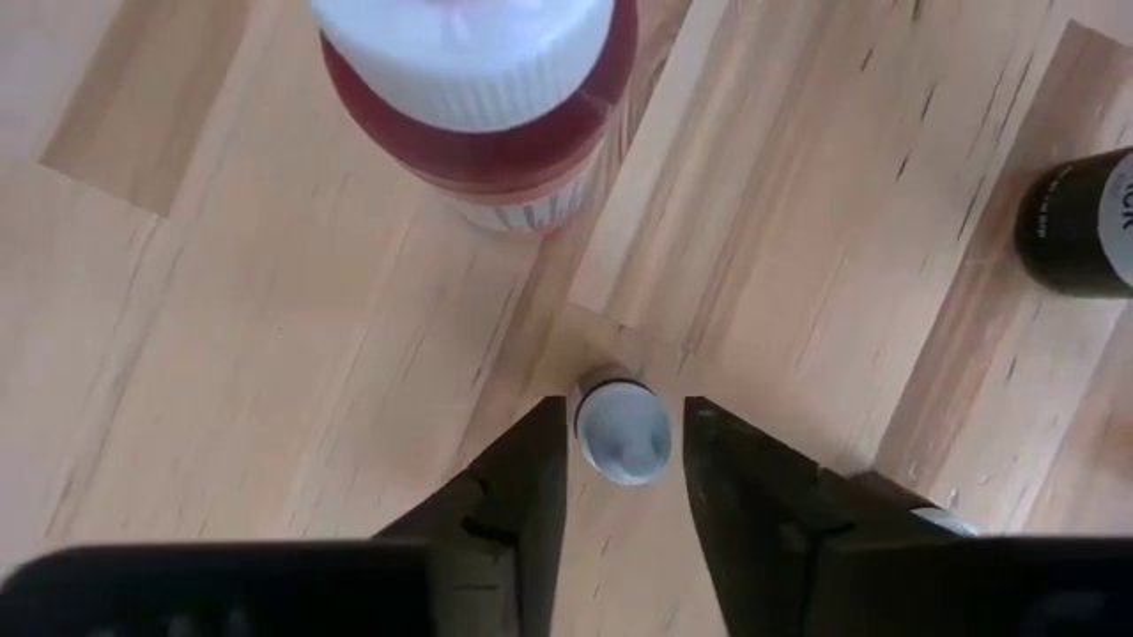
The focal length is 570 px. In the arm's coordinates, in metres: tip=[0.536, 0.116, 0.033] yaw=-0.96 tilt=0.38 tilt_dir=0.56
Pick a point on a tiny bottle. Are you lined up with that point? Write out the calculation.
Tiny bottle: pixel (1075, 213)
Going straight down, the gripper lands at: (630, 419)
Offset right in the image: about 0.101 m
Offset up in the image: about 0.044 m
Image right, in the arm's axes = (cos(yaw), sin(yaw)) = (cos(-0.96), sin(-0.96)) = (0.574, -0.819)
Image up, in the arm's axes = (-sin(yaw), cos(yaw)) = (0.819, 0.574)
Move = offset right * image right + offset up * image up = 0.101 * (0.574, -0.819) + 0.044 * (0.819, 0.574) = (0.094, -0.057) m
New position = tip + move = (0.536, 0.116) + (0.094, -0.057) = (0.630, 0.059) m
Length of the move = sqrt(0.094^2 + (-0.057)^2) = 0.110 m
Lined up (within 0.02 m)? 0.110 >= 0.02, so no
